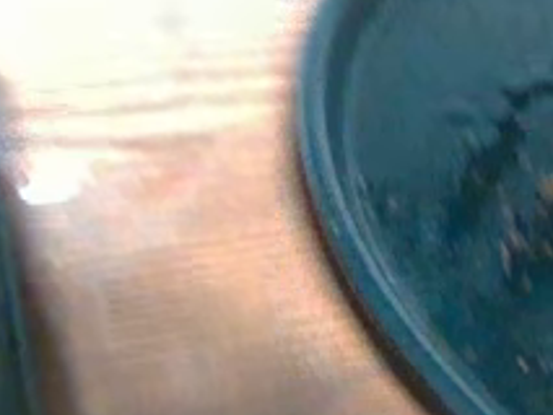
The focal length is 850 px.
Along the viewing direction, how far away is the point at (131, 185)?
0.270 meters.
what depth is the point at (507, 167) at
0.269 meters.
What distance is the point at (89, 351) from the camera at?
0.229 meters.
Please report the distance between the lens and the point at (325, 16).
0.299 meters.
